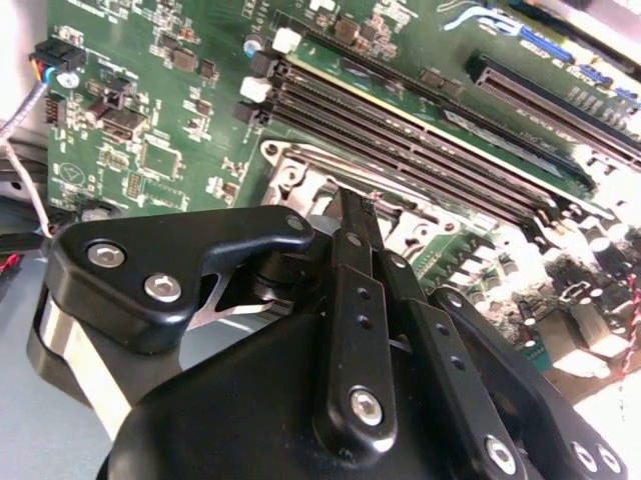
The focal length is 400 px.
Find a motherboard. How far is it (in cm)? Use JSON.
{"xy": [486, 125], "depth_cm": 15.6}
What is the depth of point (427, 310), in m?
0.097
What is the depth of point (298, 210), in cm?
18.9
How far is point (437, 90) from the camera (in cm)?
15.5
